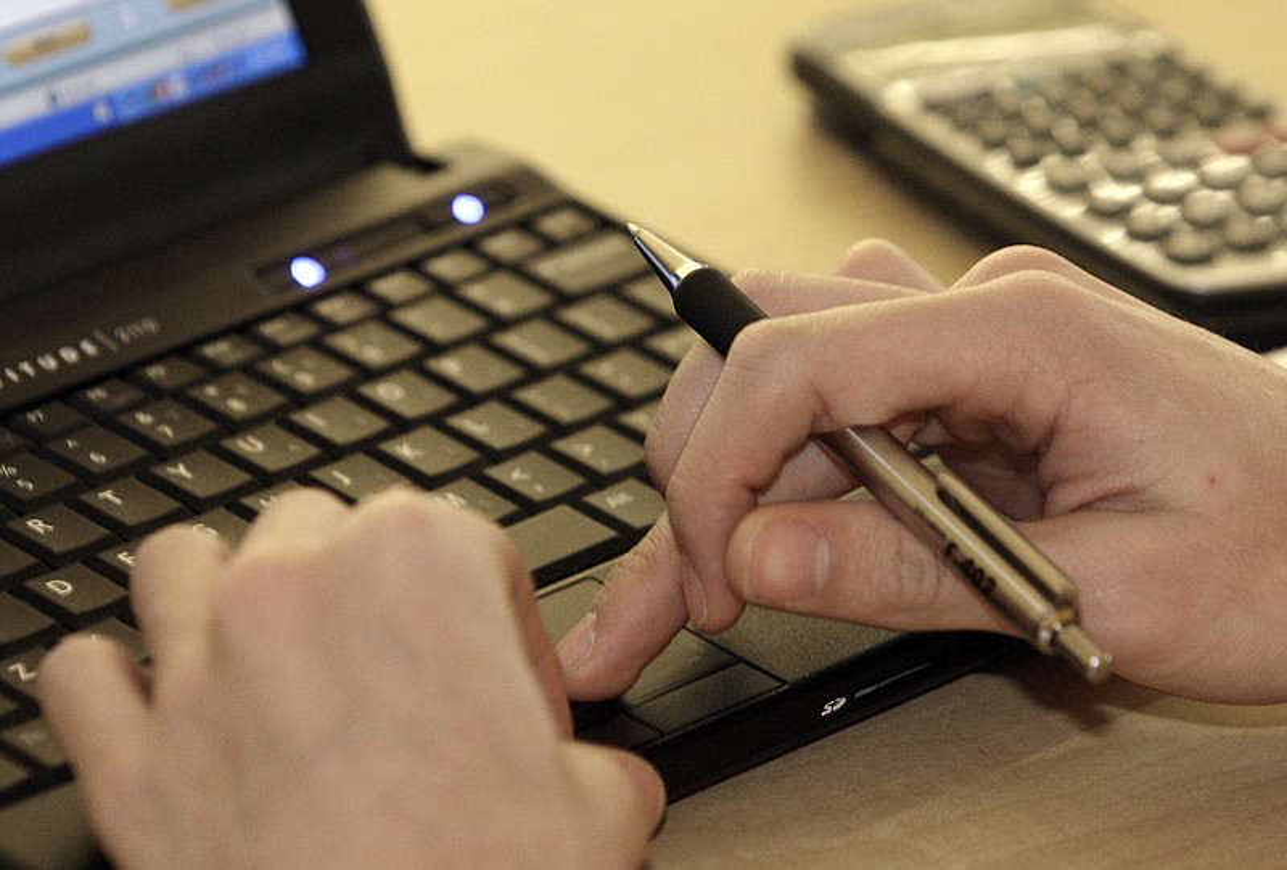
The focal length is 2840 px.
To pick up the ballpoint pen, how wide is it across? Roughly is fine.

1 cm

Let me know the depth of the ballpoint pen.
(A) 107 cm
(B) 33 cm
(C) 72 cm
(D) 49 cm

D

